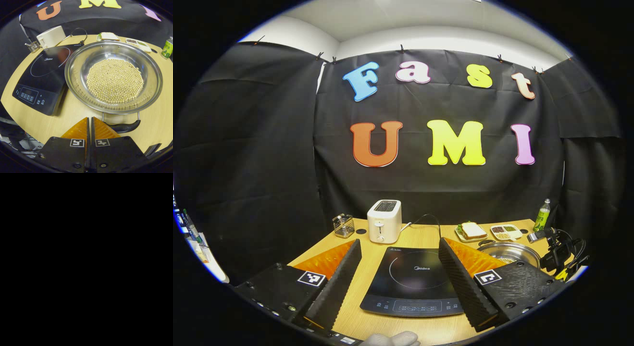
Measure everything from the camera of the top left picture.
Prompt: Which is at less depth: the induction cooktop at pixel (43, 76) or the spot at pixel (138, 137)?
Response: The spot at pixel (138, 137)

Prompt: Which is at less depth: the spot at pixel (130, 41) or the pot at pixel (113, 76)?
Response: The pot at pixel (113, 76)

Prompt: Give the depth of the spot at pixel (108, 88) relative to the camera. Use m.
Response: Approximately 0.216 m

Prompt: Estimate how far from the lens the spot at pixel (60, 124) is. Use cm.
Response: Approximately 19.4 cm

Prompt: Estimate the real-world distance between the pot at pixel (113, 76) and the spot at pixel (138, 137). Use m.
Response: Approximately 0.229 m

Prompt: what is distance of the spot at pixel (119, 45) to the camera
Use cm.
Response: Approximately 23.8 cm

